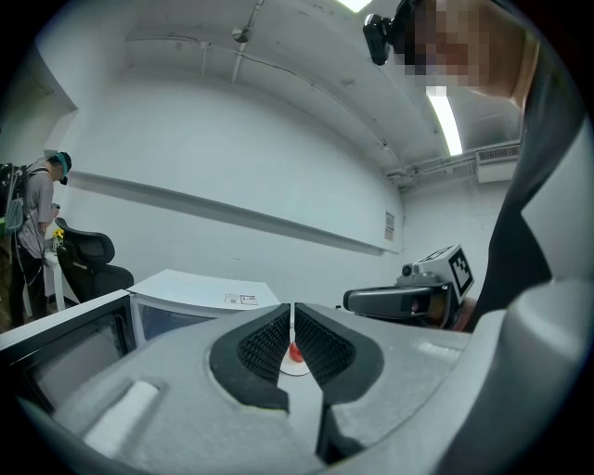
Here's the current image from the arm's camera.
If I'm looking through this camera, how far away is the microwave at (200, 292), in meters? -> Approximately 0.35 m.
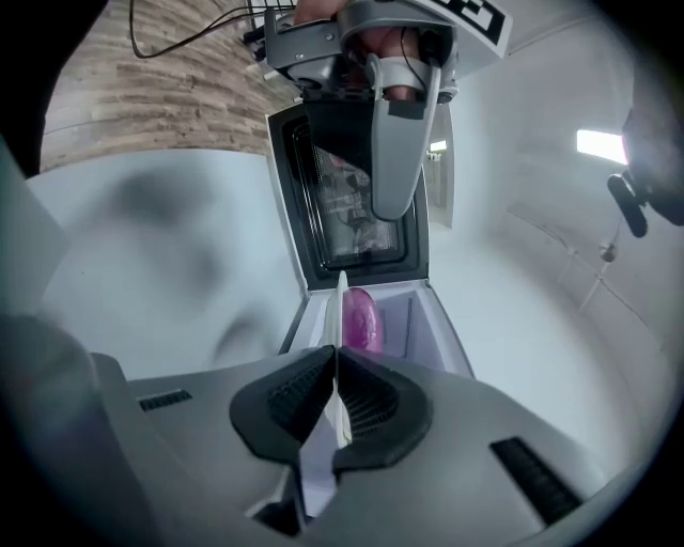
If I'm looking through this camera, how far away is the spot at pixel (326, 128), in meters? -> Approximately 0.11 m.
